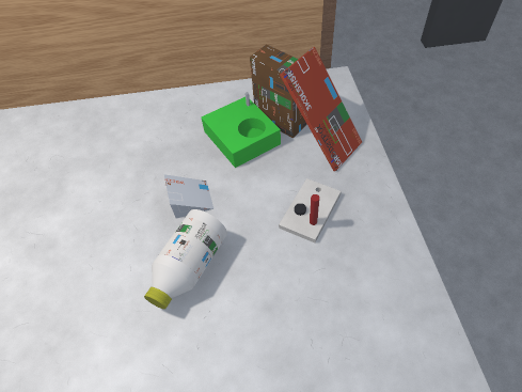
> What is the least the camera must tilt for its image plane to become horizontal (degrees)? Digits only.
37
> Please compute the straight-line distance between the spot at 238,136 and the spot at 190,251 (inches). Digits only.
8.9
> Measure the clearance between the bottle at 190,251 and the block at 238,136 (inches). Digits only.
4.9
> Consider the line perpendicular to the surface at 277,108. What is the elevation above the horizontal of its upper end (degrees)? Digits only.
0
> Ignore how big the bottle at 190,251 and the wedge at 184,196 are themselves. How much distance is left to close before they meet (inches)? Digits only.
1.0
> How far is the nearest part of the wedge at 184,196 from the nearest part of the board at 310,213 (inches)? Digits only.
4.1
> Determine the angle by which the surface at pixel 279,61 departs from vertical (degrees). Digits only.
90
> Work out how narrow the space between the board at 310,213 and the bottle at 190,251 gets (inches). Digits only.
3.0
